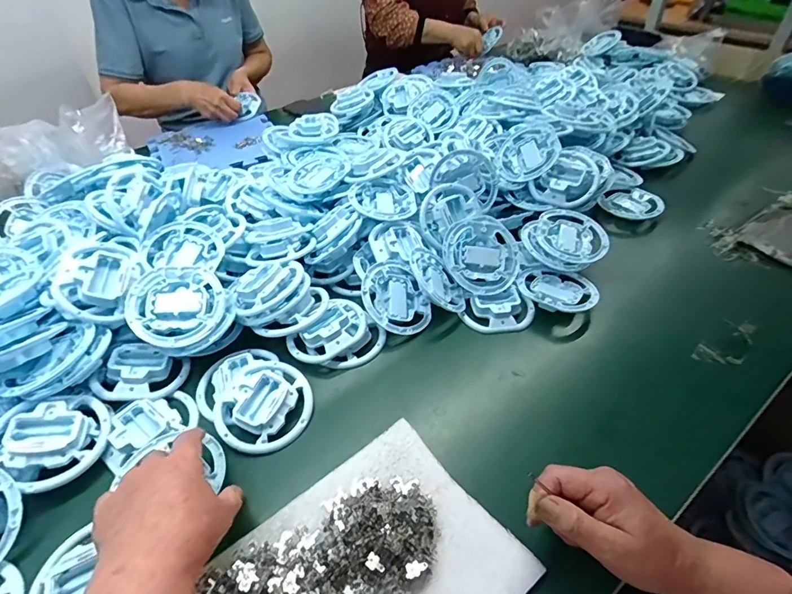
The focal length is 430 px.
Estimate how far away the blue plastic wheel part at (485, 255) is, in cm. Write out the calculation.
Edge pixels: (480, 215), (480, 295)
Physical size ≈ 11.2 cm
Apparent size = 295 - 215 = 80 px
Distance from the camera = focal length × physical size / apparent size = 430 × 11.2 / 80 = 60.2 cm
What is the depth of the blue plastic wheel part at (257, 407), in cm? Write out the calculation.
Edge pixels: (213, 408), (313, 407)
Physical size ≈ 11.3 cm
Apparent size = √((313 - 213)² + (408 - 407)²) = 100 px
Distance from the camera = focal length × physical size / apparent size = 430 × 11.3 / 100 = 48.6 cm
